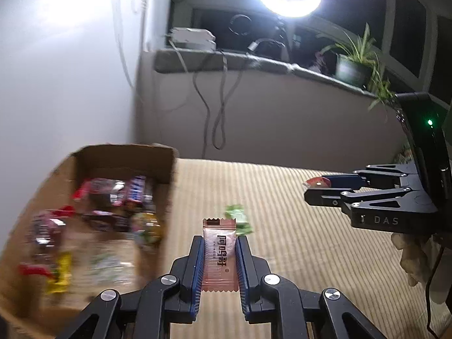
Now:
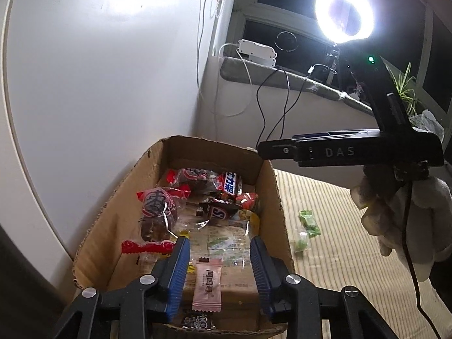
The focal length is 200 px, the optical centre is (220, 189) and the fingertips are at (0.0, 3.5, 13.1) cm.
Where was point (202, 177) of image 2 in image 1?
[105, 189]
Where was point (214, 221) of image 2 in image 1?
[103, 237]
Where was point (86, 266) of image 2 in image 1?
[2, 288]
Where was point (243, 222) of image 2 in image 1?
[135, 234]
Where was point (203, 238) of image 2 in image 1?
[87, 258]
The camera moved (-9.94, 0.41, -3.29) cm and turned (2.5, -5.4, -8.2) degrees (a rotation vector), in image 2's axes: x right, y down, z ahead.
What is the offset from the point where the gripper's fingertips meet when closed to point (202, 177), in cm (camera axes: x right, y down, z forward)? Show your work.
Same point in image 1: (105, 189)
Lens distortion: too large to triangulate
Estimated depth ≈ 26.7 cm
Right of the camera = (x - centre x) * depth / focal length = (202 - 220) * 26.7 / 200 = -2.4 cm
Down from the camera = (y - centre y) * depth / focal length = (177 - 189) * 26.7 / 200 = -1.6 cm
Offset = (right, down, depth) - fingertips = (-2.4, -1.6, 26.7) - (0.0, 3.5, 13.1) = (-2.4, -5.1, 13.6) cm
Is that point where the fingertips would close? no
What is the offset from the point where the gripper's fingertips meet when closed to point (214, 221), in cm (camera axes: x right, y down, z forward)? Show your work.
Same point in image 1: (103, 237)
Lens distortion: too large to triangulate
Estimated depth ≈ 21.1 cm
Right of the camera = (x - centre x) * depth / focal length = (214 - 220) * 21.1 / 200 = -0.6 cm
Down from the camera = (y - centre y) * depth / focal length = (221 - 189) * 21.1 / 200 = 3.4 cm
Offset = (right, down, depth) - fingertips = (-0.6, 3.4, 21.1) - (0.0, 3.5, 13.1) = (-0.6, -0.1, 8.0) cm
Is that point where the fingertips would close? no
